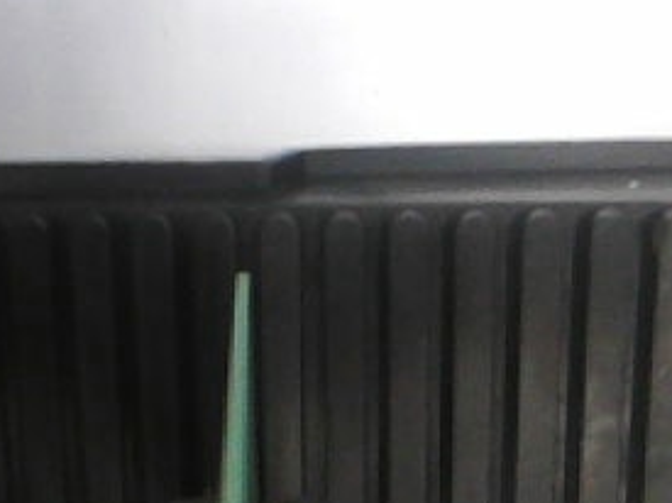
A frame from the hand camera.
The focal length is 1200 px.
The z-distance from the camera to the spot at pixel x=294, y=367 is 7 inches.
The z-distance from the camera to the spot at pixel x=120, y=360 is 7 inches.
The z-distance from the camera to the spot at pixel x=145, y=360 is 7 inches.
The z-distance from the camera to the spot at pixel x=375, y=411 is 8 inches.
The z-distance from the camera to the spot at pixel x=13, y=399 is 7 inches.
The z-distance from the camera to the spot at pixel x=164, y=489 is 7 inches.
